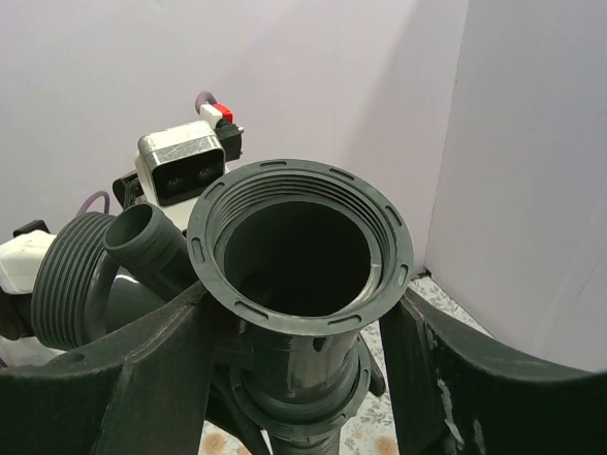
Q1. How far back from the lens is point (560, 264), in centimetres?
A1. 76.1

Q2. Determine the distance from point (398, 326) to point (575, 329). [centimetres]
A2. 82.4

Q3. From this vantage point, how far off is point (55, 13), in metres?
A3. 0.607

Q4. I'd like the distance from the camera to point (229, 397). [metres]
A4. 0.196

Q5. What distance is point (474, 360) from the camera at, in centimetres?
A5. 7.2

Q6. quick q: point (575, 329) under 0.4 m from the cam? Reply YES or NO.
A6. NO

